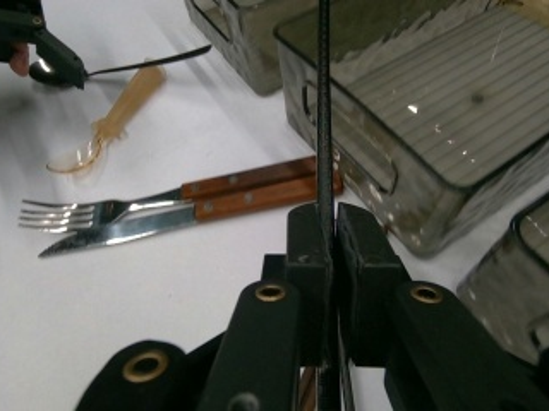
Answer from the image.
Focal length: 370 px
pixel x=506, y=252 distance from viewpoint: 6 in
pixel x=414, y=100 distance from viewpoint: 11 in
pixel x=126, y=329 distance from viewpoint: 9 in
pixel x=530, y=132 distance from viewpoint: 10 in
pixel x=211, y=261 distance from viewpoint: 9 in
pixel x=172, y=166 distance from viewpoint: 11 in
